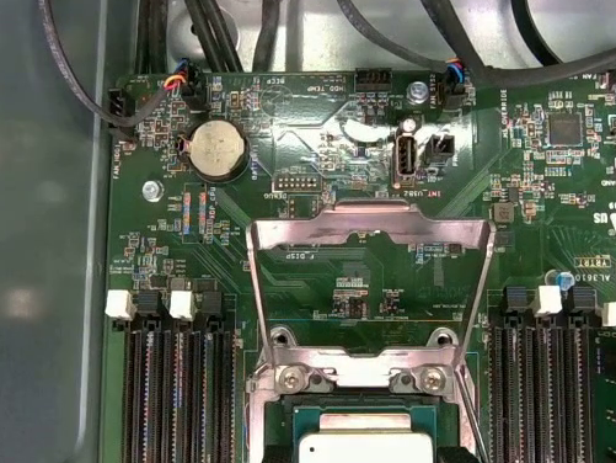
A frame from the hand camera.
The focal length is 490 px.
(1) What's the camera depth reading for pixel x=74, y=376? Give it in cm.
Solution: 15.9cm
(2) Does pixel x=470, y=19 lie farther from the camera than pixel x=596, y=376? Write 1 for yes and 0 for no.
Solution: 1
(3) Find the distance between pixel x=246, y=410 and pixel x=113, y=232. Give it in cm.
Solution: 7.9cm
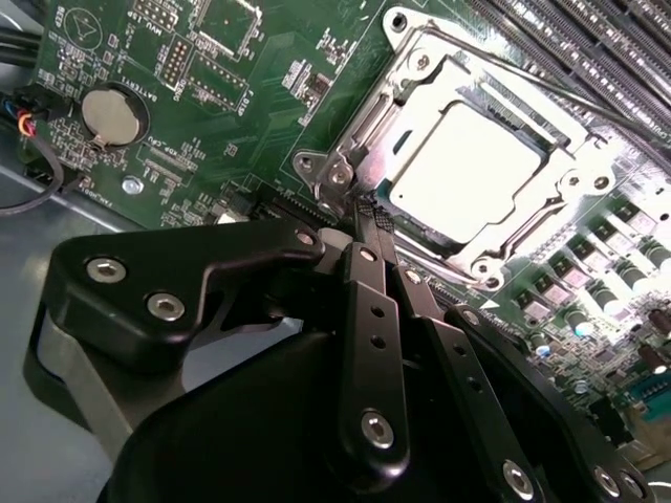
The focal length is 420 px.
(4) What's the camera depth reading for the cpu near x=467, y=161? Give it in cm.
Solution: 14.3cm
(5) Does the cover near x=561, y=141 lie farther from the camera than pixel x=264, y=374? Write 1 for yes and 0 for no.
Solution: 1
(6) Find the distance between the cpu near x=467, y=161 and the cover near x=561, y=141. Give it in cm.
Solution: 3.5cm
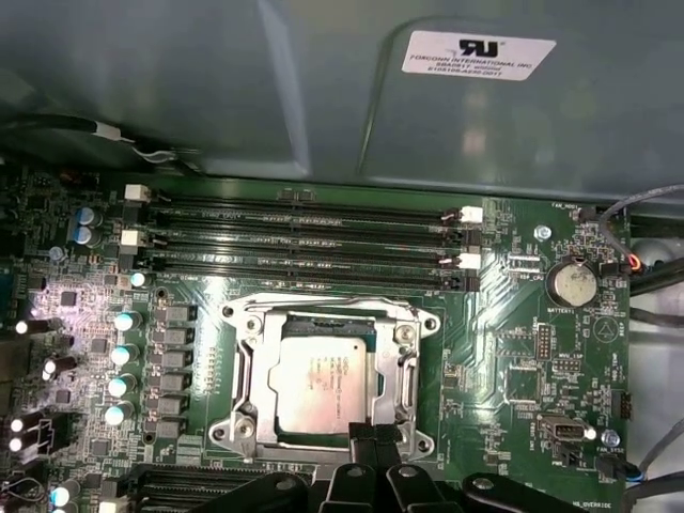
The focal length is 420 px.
(7) What's the camera depth reading for pixel x=267, y=267? Give it in cm.
Solution: 19.6cm
(8) Does pixel x=625, y=487 lie farther from the camera than pixel x=296, y=113? Write 1 for yes and 0 for no.
Solution: 1
(9) Find the distance between pixel x=625, y=487 and the cpu cover near x=398, y=364. Give it in cm.
Solution: 11.3cm
